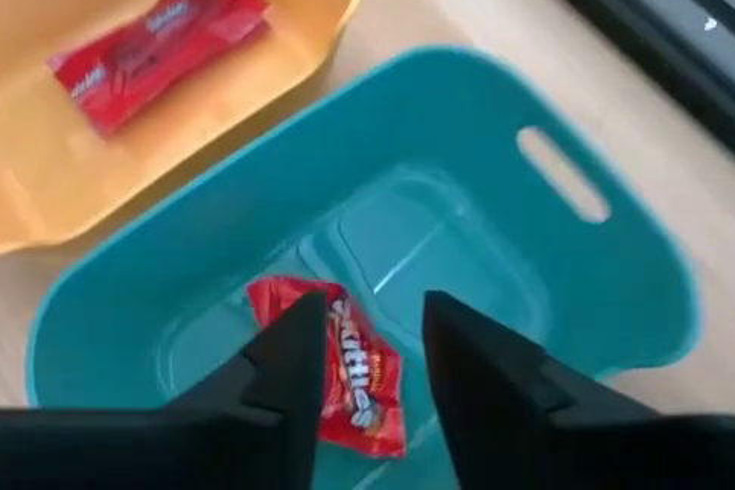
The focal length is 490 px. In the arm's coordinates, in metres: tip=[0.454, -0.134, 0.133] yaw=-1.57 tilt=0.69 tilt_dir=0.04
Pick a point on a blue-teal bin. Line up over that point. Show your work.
Blue-teal bin: at (385, 198)
Going straight down, the gripper lands at: (362, 345)
Error right in the picture: about 0.013 m
Error up in the picture: about 0.074 m
Picture right, in the arm's axes = (cos(yaw), sin(yaw)) = (cos(-1.57), sin(-1.57)) = (0.001, -1.000)
Picture up, in the arm's axes = (-sin(yaw), cos(yaw)) = (1.000, 0.001)
Move = error right * picture right + error up * picture up = 0.013 * (0.001, -1.000) + 0.074 * (1.000, 0.001) = (0.074, -0.013) m
Goal = tip + move = (0.454, -0.134) + (0.074, -0.013) = (0.528, -0.147) m
Length of the move = sqrt(0.074^2 + (-0.013)^2) = 0.075 m
Lined up already (within 0.02 m)? 0.075 >= 0.02, so no
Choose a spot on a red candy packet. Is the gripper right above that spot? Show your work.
Red candy packet: at (116, 73)
Going straight down, the gripper lands at: (362, 345)
Error right in the picture: about -0.127 m
Error up in the picture: about 0.137 m
Picture right, in the arm's axes = (cos(yaw), sin(yaw)) = (cos(-1.57), sin(-1.57)) = (0.001, -1.000)
Picture up, in the arm's axes = (-sin(yaw), cos(yaw)) = (1.000, 0.001)
Move = error right * picture right + error up * picture up = -0.127 * (0.001, -1.000) + 0.137 * (1.000, 0.001) = (0.137, 0.127) m
Goal = tip + move = (0.454, -0.134) + (0.137, 0.127) = (0.591, -0.007) m
Length of the move = sqrt(0.137^2 + 0.127^2) = 0.187 m
Lined up (within 0.02 m)? 0.187 >= 0.02, so no
